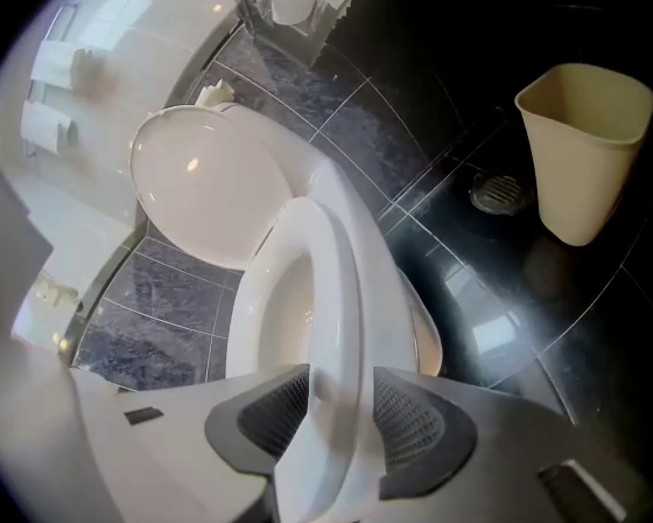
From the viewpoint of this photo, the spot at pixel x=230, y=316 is 25.2 inches away.
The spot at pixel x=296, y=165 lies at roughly 14.6 inches from the camera.
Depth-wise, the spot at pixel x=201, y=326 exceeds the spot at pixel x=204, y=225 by 5.4 inches.
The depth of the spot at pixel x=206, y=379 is 16.7 inches.
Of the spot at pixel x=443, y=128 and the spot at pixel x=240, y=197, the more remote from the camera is the spot at pixel x=443, y=128.
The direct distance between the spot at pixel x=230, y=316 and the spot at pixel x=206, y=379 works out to 10.1 inches.
